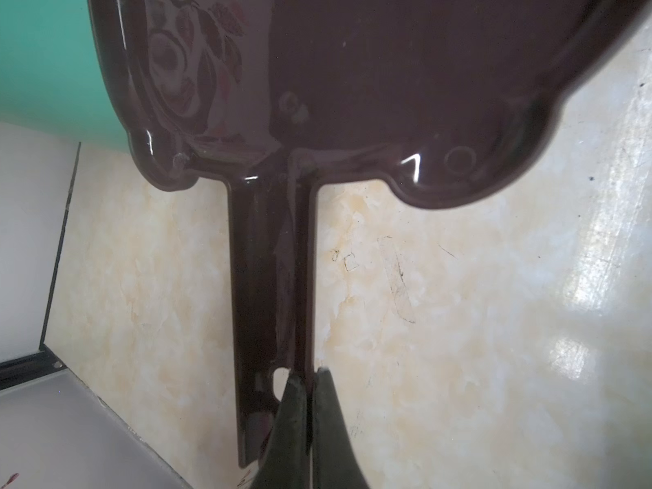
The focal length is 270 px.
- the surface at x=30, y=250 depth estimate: 16.4 in
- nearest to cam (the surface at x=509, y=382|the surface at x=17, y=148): The surface at x=509, y=382
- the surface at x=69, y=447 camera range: 14.6 in
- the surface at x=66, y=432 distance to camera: 15.3 in
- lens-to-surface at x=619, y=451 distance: 7.5 in
